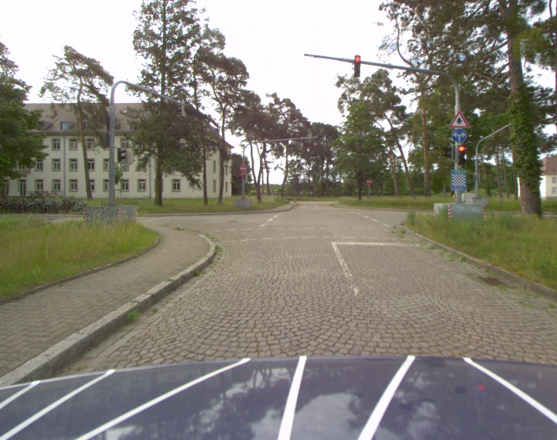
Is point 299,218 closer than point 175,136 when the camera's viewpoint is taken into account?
Yes

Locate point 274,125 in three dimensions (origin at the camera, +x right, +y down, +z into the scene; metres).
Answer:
(-0.31, -9.88, 33.04)

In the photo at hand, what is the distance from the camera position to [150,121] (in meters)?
27.1

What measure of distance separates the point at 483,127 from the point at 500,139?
30.2 m

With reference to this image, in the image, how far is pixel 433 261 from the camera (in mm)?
7849

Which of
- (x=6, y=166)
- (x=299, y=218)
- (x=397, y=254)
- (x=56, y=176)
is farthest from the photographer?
(x=56, y=176)

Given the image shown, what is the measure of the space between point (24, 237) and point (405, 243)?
1124 centimetres

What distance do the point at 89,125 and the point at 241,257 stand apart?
48.2 metres

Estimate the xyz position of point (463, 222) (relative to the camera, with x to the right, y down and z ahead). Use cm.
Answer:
(668, 8, 1100)

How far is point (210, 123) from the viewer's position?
28228mm

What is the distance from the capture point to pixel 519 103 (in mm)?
12438

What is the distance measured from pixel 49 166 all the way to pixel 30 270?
204ft

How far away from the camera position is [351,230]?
46.2 ft

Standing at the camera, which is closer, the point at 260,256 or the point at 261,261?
the point at 261,261

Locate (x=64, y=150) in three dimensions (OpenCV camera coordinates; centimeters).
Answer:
(-3587, -1198, 5668)

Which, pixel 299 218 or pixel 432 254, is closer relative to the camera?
pixel 432 254

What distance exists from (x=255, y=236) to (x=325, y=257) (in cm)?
517

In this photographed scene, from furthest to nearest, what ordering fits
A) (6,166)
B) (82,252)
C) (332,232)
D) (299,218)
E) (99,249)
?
(6,166)
(299,218)
(332,232)
(99,249)
(82,252)

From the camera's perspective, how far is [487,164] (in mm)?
71464

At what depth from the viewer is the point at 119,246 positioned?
27.9 feet

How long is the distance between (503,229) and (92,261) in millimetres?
11771

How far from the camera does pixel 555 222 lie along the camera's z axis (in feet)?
33.3

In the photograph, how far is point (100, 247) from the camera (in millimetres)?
7712
